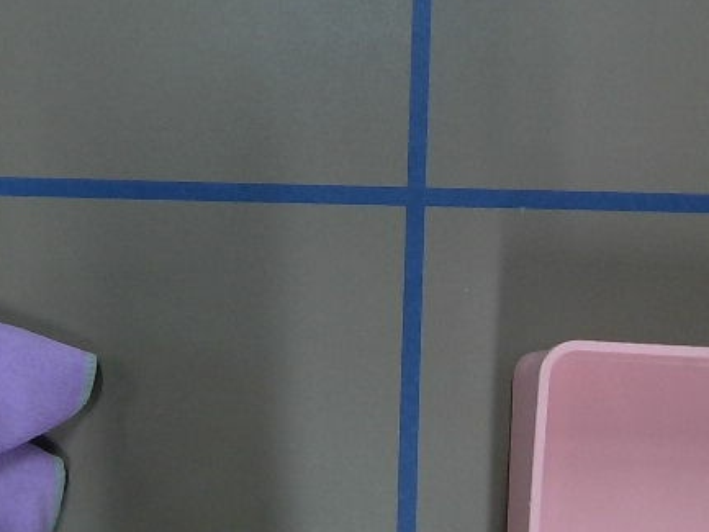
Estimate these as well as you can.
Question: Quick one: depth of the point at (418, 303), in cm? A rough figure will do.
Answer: 40 centimeters

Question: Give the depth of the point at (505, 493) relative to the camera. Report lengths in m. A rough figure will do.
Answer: 0.40 meters

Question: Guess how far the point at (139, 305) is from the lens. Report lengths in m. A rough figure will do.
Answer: 0.41 meters

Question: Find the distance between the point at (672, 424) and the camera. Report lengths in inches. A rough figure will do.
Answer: 16 inches

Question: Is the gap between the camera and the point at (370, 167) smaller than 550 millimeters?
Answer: yes

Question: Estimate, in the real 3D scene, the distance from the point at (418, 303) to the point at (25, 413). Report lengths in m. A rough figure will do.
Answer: 0.21 meters

